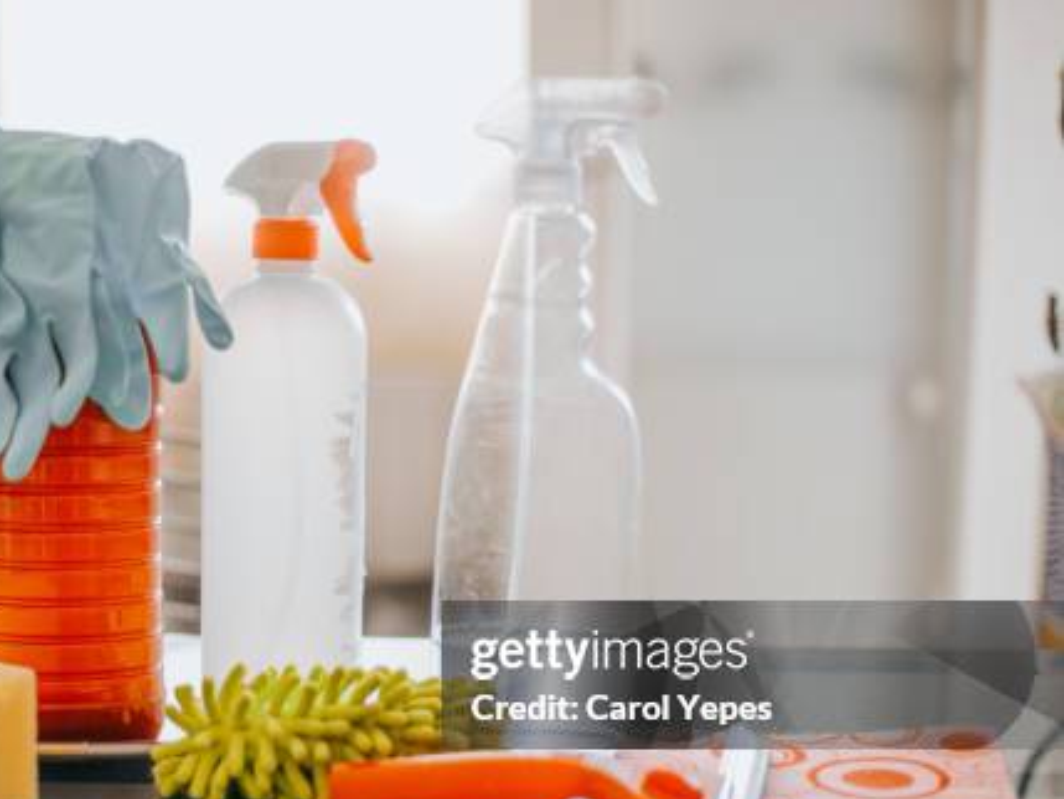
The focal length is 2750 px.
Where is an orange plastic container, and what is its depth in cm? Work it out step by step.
Pixel: (70, 576)
Edge pixels: (53, 430), (90, 740)
Size in the image = √((90 − 53)² + (740 − 430)²) = 312 px
Physical size ≈ 13.2 cm
Distance from the camera = focal length × physical size / size in the image = 2750 × 13.2 / 312 = 116.3 cm
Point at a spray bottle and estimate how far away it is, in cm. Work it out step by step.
Pixel: (546, 373)
Edge pixels: (527, 596), (571, 80)
Size in the image = √((571 − 527)² + (596 − 80)²) = 518 px
Physical size ≈ 23.7 cm
Distance from the camera = focal length × physical size / size in the image = 2750 × 23.7 / 518 = 125.8 cm
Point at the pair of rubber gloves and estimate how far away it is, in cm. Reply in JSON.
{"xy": [50, 286], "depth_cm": 114.6}
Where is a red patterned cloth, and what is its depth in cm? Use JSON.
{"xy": [866, 797], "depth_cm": 108.1}
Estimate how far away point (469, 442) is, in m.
1.263
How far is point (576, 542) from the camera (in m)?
1.277
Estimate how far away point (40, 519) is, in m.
1.150
